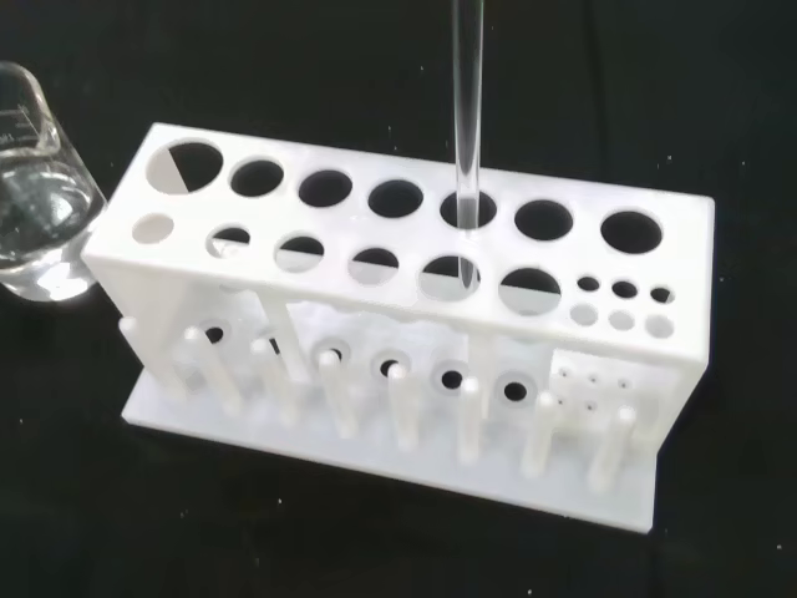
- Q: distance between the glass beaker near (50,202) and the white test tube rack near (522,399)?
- 0.226 meters.
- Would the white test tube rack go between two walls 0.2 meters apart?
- Yep.
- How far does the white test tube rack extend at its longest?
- 0.224 meters.
